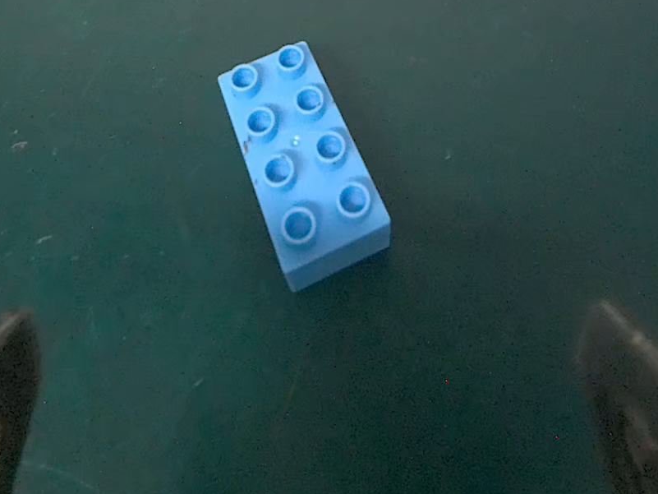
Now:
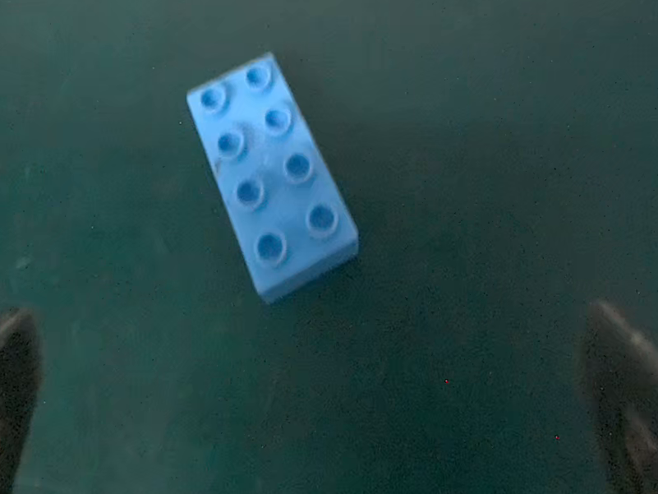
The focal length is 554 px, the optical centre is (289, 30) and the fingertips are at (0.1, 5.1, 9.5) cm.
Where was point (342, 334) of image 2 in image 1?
[370, 326]
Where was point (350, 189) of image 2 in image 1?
[382, 177]
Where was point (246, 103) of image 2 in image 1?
[277, 83]
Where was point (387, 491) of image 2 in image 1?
[408, 490]
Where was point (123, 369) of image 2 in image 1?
[139, 352]
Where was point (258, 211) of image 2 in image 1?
[287, 189]
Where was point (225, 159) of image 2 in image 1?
[255, 137]
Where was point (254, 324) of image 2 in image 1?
[278, 312]
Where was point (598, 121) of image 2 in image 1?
[639, 121]
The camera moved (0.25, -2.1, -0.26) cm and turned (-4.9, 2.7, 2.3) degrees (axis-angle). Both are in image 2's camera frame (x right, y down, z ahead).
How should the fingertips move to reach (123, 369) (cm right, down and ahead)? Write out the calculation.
In image 1: (139, 352)
Lens distortion: small
Corrected for the turn = (139, 352) rotated by (4.9, -2.7, -2.3) degrees = (130, 301)
Parallax in y = 301 - 369 = -68 px
Pixels from centre = 301 - 30 = 271 px
Depth = (focal length · move down - pixels from centre · move ahead) / parallax = (554 · (-2.1) - 271 · (-0.26)) / (-68) = (-1163.4 - (-70.46)) / (-68) = -1092.94 / (-68) = 16.1 cm
Right of the camera ≈ -4.8 cm
Down from the camera ≈ 9.3 cm
From the fingertips = (right, down, depth) - fingertips = (-4.8, 9.3, 16.1) - (0.1, 5.1, 9.5) = (-4.9, 4.2, 6.6) cm
Would the fingertips close on that exact spot? no
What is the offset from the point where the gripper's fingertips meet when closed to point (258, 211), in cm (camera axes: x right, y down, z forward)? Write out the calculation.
In image 1: (287, 189)
Lens distortion: small
Corrected for the turn = (287, 189) rotated by (4.9, -2.7, -2.3) degrees = (266, 139)
Parallax in y = 139 - 211 = -72 px
Pixels from centre = 139 - 30 = 109 px
Depth = (focal length · move down - pixels from centre · move ahead) / parallax = (554 · (-2.1) - 109 · (-0.26)) / (-72) = (-1163.4 - (-28.34)) / (-72) = -1135.06 / (-72) = 15.8 cm
Right of the camera ≈ -0.9 cm
Down from the camera ≈ 4.8 cm
From the fingertips = (right, down, depth) - fingertips = (-0.9, 4.8, 15.8) - (0.1, 5.1, 9.5) = (-1.0, -0.3, 6.3) cm
Would the fingertips close on that exact spot? no
